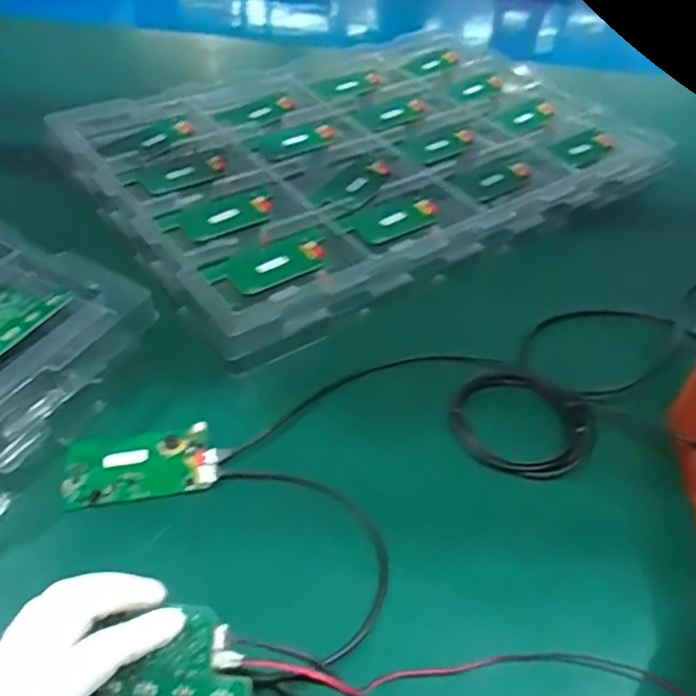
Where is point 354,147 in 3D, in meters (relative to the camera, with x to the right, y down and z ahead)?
(0.008, -0.248, 0.817)

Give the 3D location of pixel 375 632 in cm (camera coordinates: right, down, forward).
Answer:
(1.8, 18.7, 43.4)

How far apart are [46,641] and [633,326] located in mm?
555

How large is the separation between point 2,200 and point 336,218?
1.295 feet

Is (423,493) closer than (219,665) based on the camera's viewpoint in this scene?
No

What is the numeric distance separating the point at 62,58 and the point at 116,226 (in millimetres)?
919

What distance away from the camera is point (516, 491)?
520 mm

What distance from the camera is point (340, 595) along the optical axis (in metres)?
0.450

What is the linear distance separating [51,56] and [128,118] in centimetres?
73.7

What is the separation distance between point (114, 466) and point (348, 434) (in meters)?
0.186

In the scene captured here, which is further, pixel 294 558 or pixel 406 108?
pixel 406 108

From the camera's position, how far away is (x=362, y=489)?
1.698 ft

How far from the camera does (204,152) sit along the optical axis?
2.582ft

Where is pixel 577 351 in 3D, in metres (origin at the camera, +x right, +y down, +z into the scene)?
(0.222, 0.004, 0.640)

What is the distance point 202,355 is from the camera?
1.900ft

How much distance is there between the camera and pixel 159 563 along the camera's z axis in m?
0.467

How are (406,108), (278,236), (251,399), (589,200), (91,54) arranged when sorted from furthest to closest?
(91,54)
(406,108)
(589,200)
(278,236)
(251,399)

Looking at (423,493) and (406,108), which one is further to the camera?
(406,108)

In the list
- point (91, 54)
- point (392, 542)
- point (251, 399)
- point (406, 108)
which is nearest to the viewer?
point (392, 542)

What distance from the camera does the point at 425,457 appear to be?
0.539 metres

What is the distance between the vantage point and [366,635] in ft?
1.418

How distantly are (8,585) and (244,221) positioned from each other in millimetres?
405

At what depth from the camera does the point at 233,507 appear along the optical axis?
0.496 m
